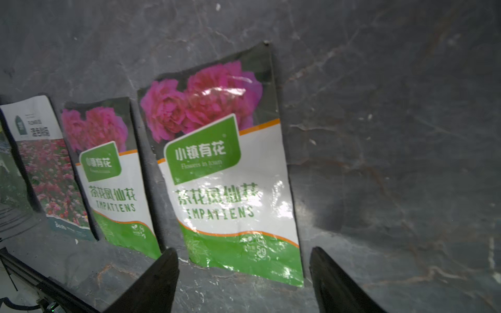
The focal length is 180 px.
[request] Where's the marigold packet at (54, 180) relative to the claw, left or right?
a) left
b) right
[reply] a) left
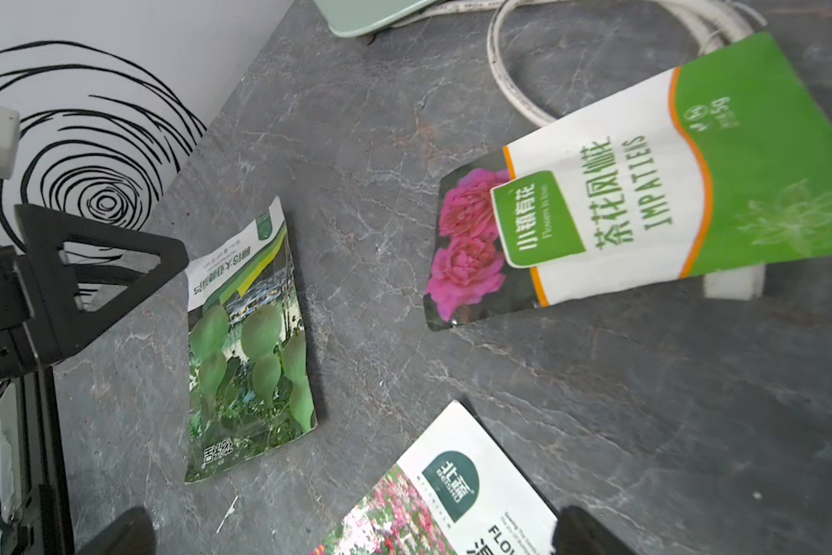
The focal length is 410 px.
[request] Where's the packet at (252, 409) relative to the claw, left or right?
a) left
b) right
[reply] a) left
